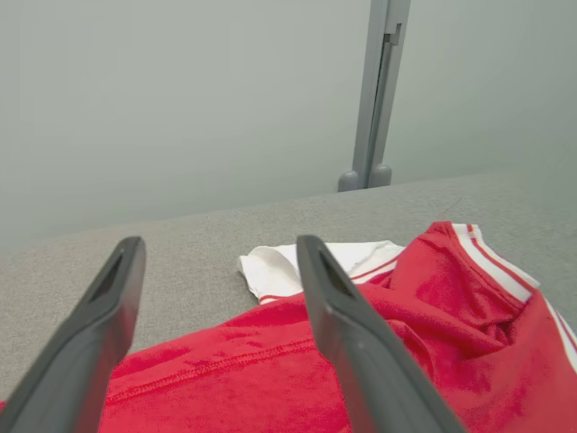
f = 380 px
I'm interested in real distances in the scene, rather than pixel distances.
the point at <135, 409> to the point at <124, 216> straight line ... 52.8 cm
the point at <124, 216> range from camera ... 69.2 cm
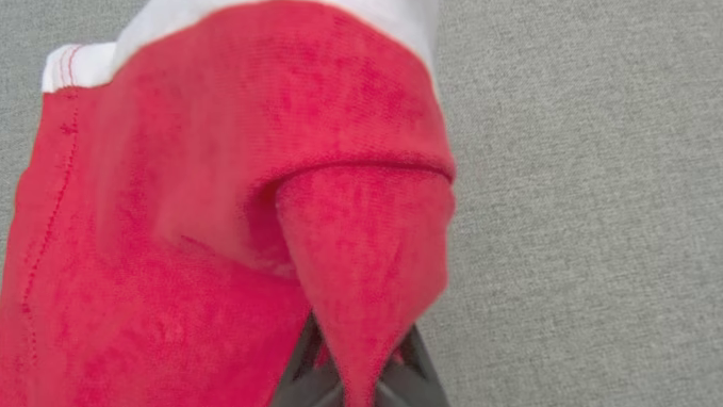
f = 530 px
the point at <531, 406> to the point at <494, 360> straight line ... 1.7 cm
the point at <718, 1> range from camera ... 22.5 cm
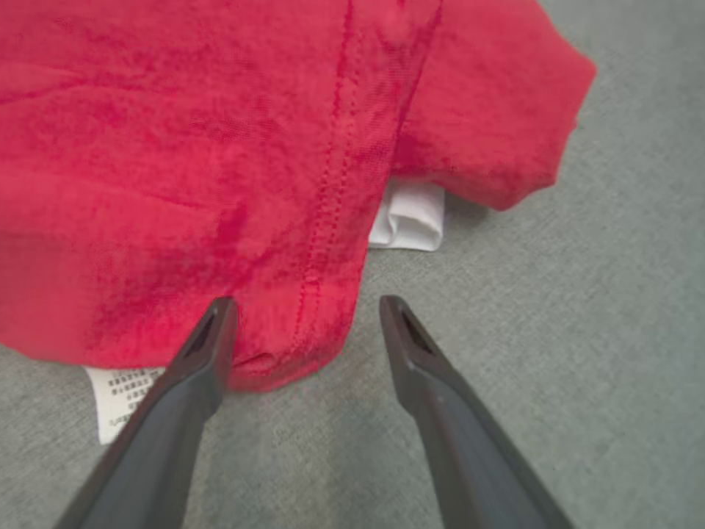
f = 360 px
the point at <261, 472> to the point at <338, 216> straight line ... 7.5 cm
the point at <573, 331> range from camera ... 12.9 cm
